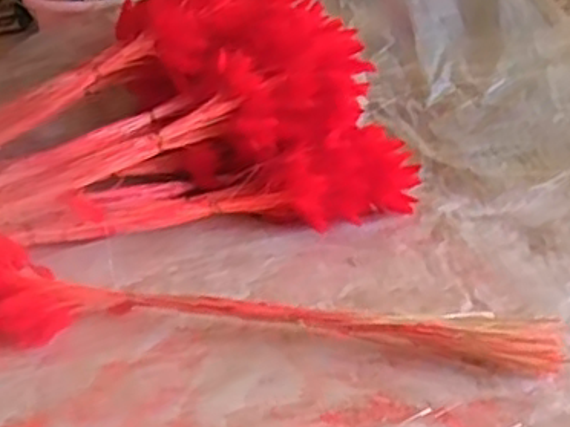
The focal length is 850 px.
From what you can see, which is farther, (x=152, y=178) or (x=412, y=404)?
(x=152, y=178)

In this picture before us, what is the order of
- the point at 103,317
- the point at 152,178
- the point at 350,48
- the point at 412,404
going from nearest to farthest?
the point at 412,404 → the point at 103,317 → the point at 350,48 → the point at 152,178

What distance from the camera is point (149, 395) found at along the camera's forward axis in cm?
66.1

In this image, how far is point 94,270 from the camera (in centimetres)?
81.6

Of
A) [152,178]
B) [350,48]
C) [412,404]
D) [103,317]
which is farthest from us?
[152,178]

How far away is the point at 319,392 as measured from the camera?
668 mm

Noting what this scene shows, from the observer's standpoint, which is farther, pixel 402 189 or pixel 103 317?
pixel 402 189

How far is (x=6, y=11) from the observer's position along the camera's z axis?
1.304 metres

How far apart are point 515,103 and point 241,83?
332 millimetres

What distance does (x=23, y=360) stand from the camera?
0.714 metres

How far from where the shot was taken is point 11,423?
648mm

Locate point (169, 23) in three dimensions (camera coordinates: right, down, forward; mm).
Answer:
(-114, -188, 832)

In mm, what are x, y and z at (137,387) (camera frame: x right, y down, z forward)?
(-117, 138, 665)

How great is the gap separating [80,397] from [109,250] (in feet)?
0.687

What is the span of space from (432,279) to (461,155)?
7.98 inches

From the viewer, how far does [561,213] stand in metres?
0.860

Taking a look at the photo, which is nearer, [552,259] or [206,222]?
[552,259]

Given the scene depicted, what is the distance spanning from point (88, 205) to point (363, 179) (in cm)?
28.2

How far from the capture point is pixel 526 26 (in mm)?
1020

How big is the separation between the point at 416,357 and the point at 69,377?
285mm

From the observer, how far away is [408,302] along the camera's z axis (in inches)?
30.20

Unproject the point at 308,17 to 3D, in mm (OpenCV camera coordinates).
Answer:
(23, -196, 852)

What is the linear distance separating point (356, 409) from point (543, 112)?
0.470 metres
